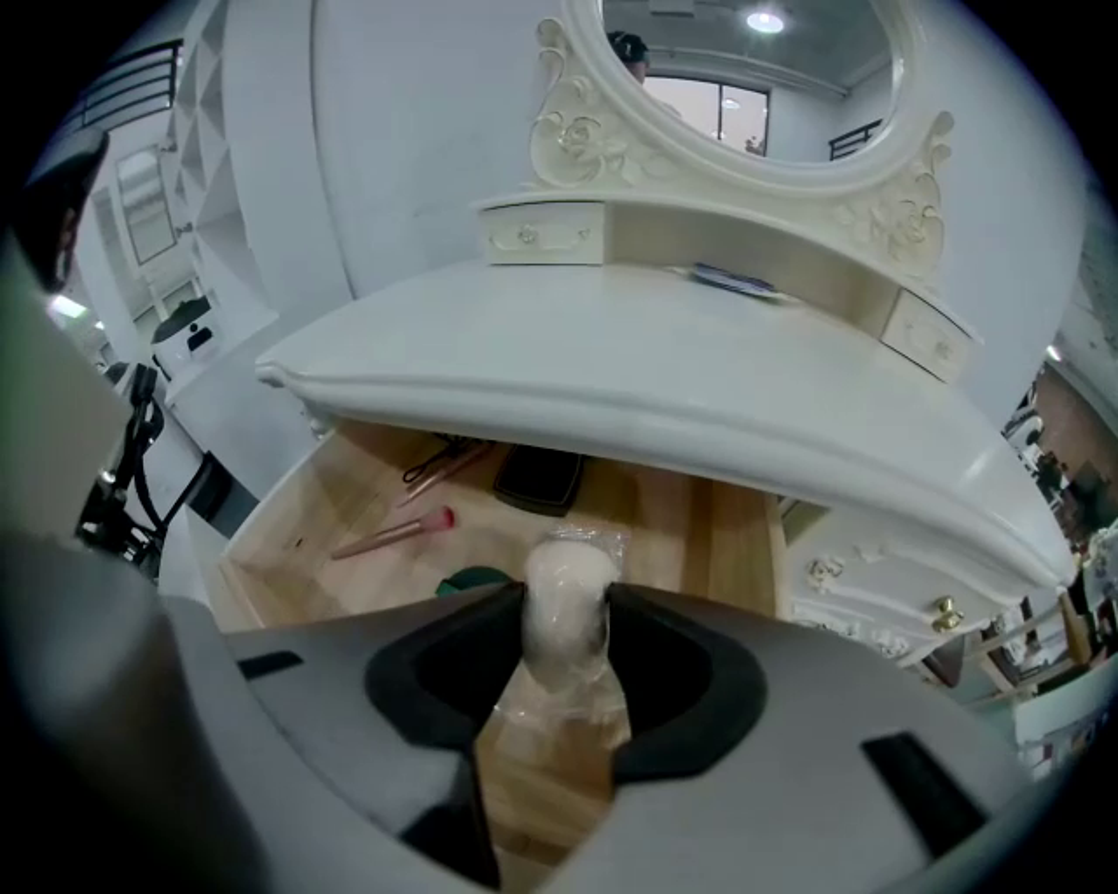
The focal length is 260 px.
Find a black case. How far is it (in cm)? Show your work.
Position in the image: (540, 477)
Edges: (498, 472), (579, 488)
Span in the image = √((579 − 498)² + (488 − 472)²) = 83 px
Physical span ≈ 7.1 cm
Depth = focal length × physical span / span in the image = 260 × 7.1 / 83 = 22.2 cm
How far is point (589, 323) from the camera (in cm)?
14.3
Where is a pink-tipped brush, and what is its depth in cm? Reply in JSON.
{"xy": [393, 533], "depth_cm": 18.9}
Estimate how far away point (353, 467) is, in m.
0.195
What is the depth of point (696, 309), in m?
0.171
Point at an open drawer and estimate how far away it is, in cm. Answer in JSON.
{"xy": [701, 524], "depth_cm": 19.6}
